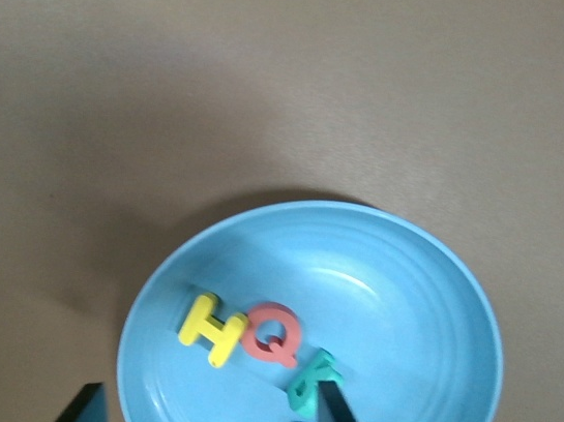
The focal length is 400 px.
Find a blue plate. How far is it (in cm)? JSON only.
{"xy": [382, 297], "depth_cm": 21.3}
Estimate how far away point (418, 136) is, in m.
0.196
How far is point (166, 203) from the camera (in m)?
0.207
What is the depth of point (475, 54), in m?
0.187
